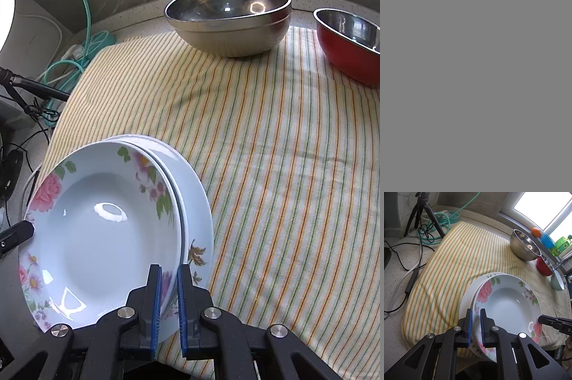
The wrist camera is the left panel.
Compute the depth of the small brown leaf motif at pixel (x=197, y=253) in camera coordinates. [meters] 0.133
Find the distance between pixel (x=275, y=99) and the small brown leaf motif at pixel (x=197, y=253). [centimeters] 15.8
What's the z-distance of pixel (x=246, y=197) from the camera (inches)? 6.7
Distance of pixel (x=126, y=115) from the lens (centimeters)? 24.2
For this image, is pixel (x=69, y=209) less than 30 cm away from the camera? Yes.
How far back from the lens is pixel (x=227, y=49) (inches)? 7.3
